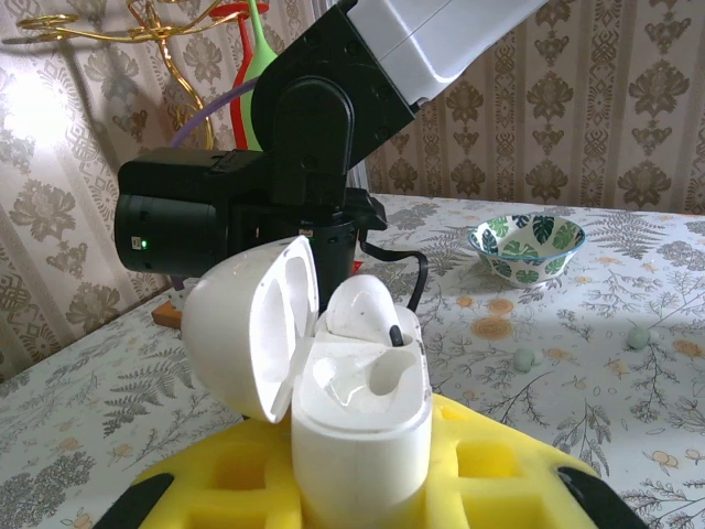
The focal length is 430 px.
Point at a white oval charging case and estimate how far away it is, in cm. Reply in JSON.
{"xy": [358, 424], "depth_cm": 5.4}
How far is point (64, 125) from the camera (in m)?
0.510
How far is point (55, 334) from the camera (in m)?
0.530
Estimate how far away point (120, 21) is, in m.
0.545
